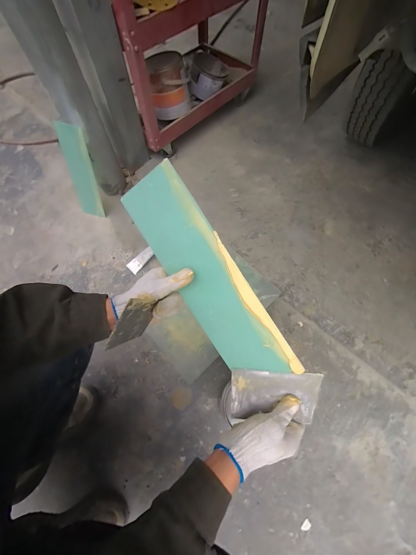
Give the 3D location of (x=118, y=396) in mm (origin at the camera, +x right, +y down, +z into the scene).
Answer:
(-260, 349, 673)

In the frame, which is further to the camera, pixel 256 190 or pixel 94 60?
pixel 256 190

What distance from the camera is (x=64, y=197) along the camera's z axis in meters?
0.951

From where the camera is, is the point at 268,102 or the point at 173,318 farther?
the point at 268,102

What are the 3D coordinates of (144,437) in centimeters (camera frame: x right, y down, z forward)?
(-17.7, 44.5, 64.1)

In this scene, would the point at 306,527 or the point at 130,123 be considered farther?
the point at 130,123

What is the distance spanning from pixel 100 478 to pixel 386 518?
725 millimetres

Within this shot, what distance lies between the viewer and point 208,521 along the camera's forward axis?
0.888ft

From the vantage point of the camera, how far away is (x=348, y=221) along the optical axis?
899mm

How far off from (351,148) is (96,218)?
114.0 centimetres

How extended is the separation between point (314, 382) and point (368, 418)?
1.519ft

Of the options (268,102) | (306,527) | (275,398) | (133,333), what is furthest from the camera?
(268,102)

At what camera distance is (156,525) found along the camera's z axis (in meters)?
0.266

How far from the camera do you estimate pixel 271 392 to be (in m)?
0.372

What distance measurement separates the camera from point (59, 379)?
41.5 centimetres

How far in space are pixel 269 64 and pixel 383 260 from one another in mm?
1171

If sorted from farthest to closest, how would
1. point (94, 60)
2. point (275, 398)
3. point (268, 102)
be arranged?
point (268, 102) > point (94, 60) > point (275, 398)

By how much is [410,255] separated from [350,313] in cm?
34.0

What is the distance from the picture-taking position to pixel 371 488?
23.21 inches

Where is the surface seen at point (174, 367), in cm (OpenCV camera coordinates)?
(-10.2, 27.6, 70.4)

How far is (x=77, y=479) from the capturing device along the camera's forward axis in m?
0.607

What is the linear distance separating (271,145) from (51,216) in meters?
0.996

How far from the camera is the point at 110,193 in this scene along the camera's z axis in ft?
3.127
